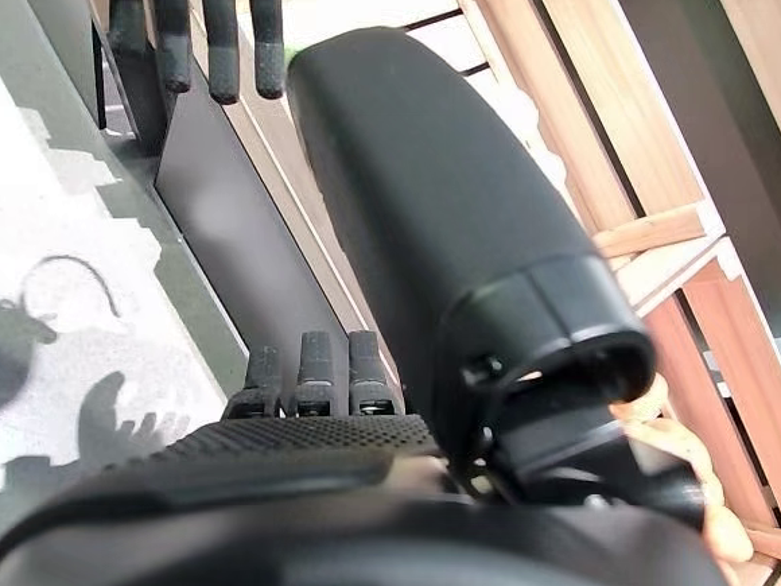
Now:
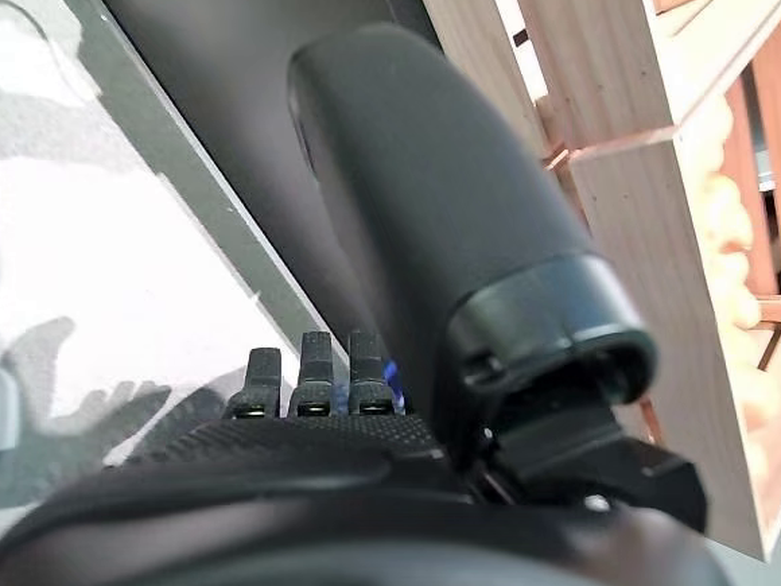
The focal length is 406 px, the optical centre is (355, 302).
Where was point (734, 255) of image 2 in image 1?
hidden
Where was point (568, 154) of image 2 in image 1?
hidden
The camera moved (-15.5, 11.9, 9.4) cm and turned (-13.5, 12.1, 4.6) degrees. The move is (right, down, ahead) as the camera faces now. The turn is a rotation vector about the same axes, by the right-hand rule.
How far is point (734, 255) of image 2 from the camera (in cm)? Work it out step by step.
Same point in image 1: hidden, so can't triangulate
Depth ≈ 44.0 cm
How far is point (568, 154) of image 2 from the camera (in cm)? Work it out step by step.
Same point in image 1: hidden, so can't triangulate
Depth ≈ 26.9 cm
